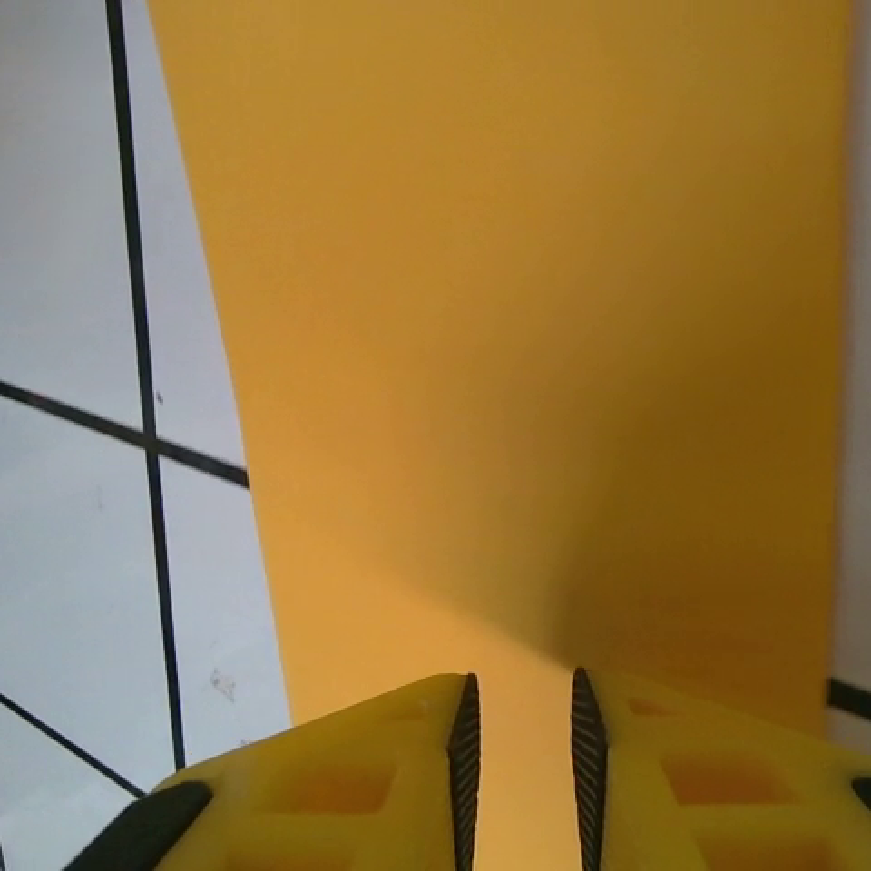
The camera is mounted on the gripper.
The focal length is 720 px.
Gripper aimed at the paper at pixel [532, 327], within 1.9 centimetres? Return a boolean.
false

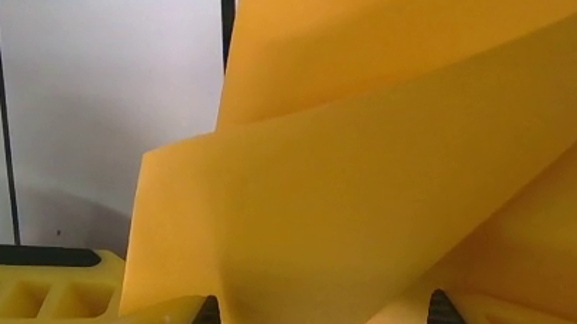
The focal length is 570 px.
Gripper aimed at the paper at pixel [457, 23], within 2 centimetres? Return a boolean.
false

